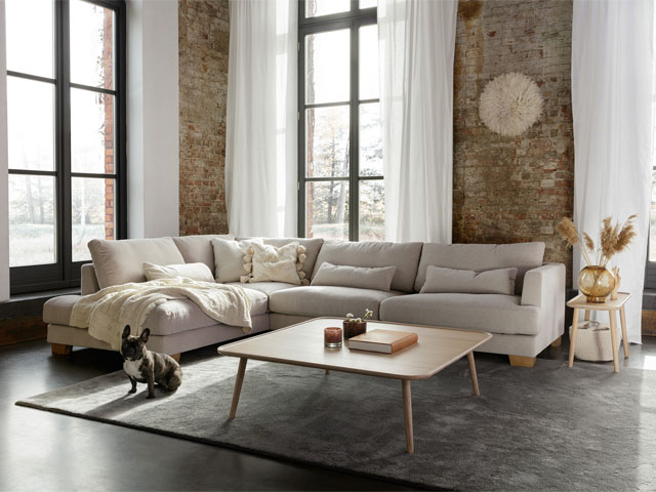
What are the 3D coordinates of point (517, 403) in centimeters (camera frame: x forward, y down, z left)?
(381, 91, -109)

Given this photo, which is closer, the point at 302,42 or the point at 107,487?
the point at 107,487

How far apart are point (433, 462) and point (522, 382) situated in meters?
1.59

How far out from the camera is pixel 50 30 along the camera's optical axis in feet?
20.0

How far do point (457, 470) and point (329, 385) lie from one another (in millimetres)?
1466

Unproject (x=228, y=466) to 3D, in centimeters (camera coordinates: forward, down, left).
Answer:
(289, 96, 44)

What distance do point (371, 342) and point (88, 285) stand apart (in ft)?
8.91

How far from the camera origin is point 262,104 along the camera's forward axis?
7.31m

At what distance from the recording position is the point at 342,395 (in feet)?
13.0

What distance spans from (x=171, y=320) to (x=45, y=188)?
237 centimetres

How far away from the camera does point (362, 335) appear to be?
3770 millimetres

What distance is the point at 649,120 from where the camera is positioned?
18.1 ft

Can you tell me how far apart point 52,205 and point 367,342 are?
12.6ft

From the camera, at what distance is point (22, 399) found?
12.7 feet

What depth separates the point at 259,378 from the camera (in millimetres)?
4332

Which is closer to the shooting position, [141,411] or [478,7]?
[141,411]

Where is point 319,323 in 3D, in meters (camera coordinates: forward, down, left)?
(4.39, 0.51, 0.06)

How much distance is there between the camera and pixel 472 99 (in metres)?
6.33

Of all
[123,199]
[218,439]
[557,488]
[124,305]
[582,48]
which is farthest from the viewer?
[123,199]

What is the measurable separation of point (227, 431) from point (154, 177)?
13.0 feet

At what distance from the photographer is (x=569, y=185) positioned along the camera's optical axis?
19.5 feet

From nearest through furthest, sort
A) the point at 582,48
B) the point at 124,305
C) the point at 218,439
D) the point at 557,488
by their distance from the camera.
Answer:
the point at 557,488 < the point at 218,439 < the point at 124,305 < the point at 582,48

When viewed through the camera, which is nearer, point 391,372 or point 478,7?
point 391,372
